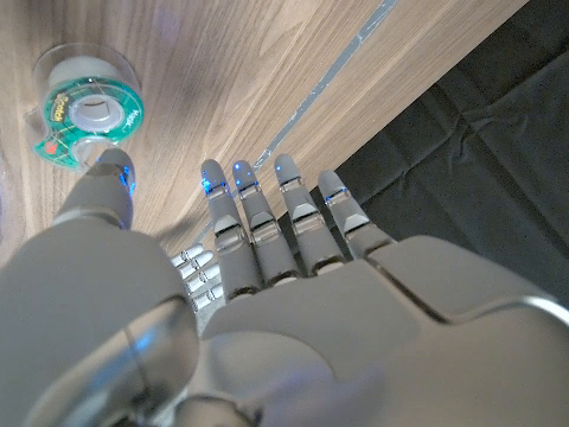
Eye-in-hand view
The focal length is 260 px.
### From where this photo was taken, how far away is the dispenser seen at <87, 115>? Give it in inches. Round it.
6

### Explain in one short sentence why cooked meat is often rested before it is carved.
Resting helps the meat keep its juices when it is cut.

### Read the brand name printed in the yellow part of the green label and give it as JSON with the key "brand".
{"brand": "Scotch"}

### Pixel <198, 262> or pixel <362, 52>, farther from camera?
pixel <198, 262>

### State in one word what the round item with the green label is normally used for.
Sticking

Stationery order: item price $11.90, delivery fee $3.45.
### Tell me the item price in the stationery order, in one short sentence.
The item price is $11.90.

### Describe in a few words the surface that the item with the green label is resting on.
A light brown wood-grain surface

